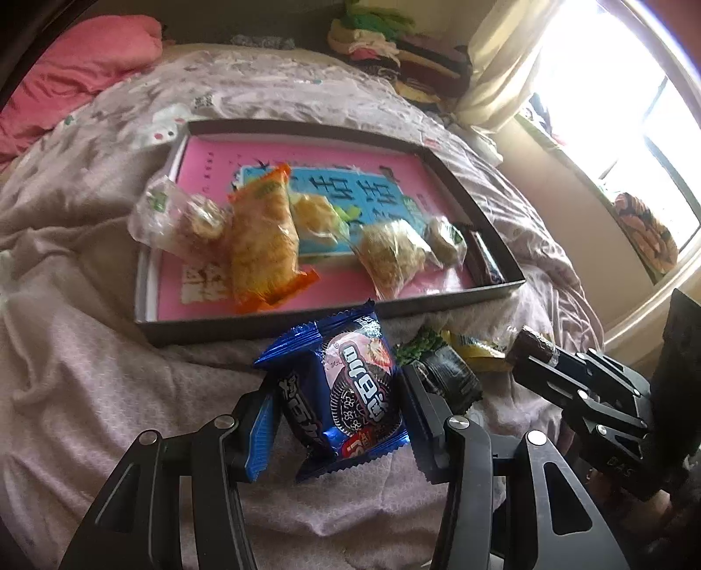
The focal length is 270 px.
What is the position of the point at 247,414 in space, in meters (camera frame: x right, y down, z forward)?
(-0.033, 0.039, 0.083)

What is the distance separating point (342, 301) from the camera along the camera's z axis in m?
0.177

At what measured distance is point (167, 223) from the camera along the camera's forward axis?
0.121m

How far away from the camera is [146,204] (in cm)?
11.0

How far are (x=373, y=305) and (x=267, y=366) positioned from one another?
0.185ft

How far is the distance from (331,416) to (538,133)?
1.996 m

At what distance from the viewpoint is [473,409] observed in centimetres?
16.9

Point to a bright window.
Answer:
(614, 109)

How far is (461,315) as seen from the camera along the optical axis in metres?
0.205

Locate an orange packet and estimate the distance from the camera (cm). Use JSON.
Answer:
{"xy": [262, 245], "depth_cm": 13.6}

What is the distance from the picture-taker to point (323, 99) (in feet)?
1.464

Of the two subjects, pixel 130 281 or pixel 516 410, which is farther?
pixel 516 410

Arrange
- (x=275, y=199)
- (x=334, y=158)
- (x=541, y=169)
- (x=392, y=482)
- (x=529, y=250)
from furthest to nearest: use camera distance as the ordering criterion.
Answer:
(x=541, y=169) > (x=529, y=250) > (x=334, y=158) > (x=275, y=199) > (x=392, y=482)

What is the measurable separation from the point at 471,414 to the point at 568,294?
12.96 inches

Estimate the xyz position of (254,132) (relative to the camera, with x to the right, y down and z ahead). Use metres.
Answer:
(-0.097, -0.180, 0.238)

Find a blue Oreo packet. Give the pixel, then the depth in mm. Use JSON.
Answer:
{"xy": [350, 386], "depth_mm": 98}

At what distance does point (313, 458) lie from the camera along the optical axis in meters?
0.097

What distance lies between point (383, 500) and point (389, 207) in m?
0.242

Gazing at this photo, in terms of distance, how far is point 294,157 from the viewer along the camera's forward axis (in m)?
0.252
